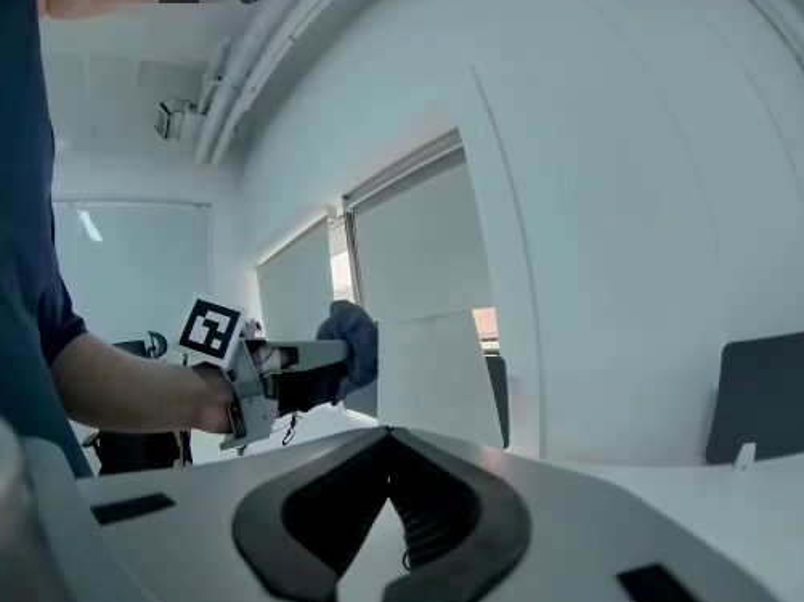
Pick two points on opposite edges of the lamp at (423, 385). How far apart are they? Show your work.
Physical span ≈ 12.9 cm
Endpoints: (377, 392), (488, 377)
Span in pixels = √((488 − 377)² + (392 − 377)²) = 112 px
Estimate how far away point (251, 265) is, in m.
2.072
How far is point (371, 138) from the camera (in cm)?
82.8
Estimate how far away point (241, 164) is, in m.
1.955
